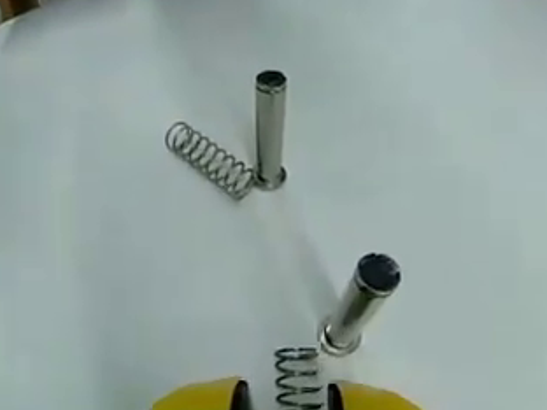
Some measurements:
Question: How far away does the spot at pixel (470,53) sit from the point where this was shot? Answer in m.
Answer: 0.276

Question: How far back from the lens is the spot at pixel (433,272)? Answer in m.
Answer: 0.152

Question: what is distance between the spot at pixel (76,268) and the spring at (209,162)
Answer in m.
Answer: 0.082

